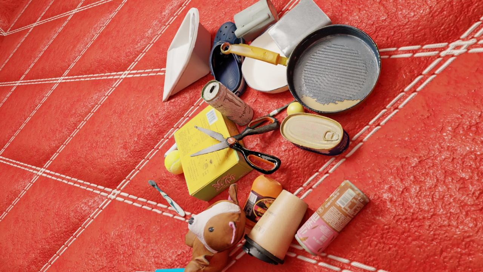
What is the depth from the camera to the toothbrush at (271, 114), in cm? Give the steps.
Edge pixels: (252, 128), (295, 99)
Actual span across the view ≈ 12.8 cm
Span in the image = √((295 − 252)² + (128 − 99)²) = 52 px
Focal length ≈ 350 px
Distance from the camera = focal length × actual span / span in the image = 350 × 12.8 / 52 = 86.2 cm
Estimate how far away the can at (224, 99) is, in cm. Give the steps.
Edge pixels: (204, 85), (251, 119)
Actual span across the view ≈ 14.4 cm
Span in the image = √((251 − 204)² + (119 − 85)²) = 58 px
Distance from the camera = focal length × actual span / span in the image = 350 × 14.4 / 58 = 86.9 cm
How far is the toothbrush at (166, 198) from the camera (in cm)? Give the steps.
Edge pixels: (149, 180), (184, 216)
Actual span across the view ≈ 13.9 cm
Span in the image = √((184 − 149)² + (216 − 180)²) = 50 px
Distance from the camera = focal length × actual span / span in the image = 350 × 13.9 / 50 = 97.3 cm
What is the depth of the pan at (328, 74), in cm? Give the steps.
Edge pixels: (286, 68), (381, 68)
Actual span across the view ≈ 21.0 cm
Span in the image = 381 − 286 = 95 px
Distance from the camera = focal length × actual span / span in the image = 350 × 21.0 / 95 = 77.4 cm
